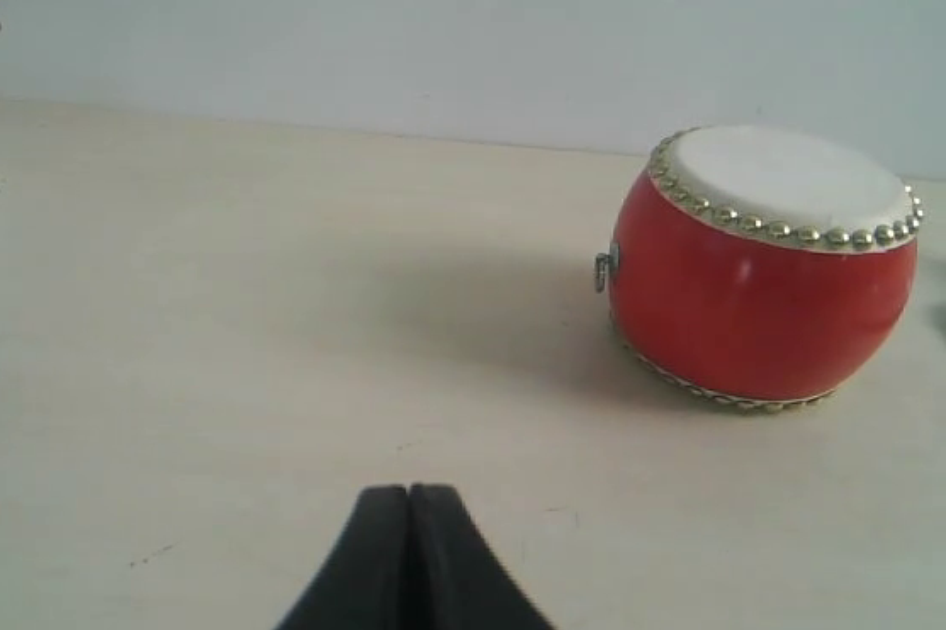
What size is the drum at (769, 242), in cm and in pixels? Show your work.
Physical span ~ 14.3 cm
Endpoints: (696, 394), (820, 139)
Span in the image = sqrt((820 - 696)**2 + (394 - 139)**2) = 284 px
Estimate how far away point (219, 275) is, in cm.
48.6
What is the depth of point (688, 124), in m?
0.65
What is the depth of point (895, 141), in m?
0.65
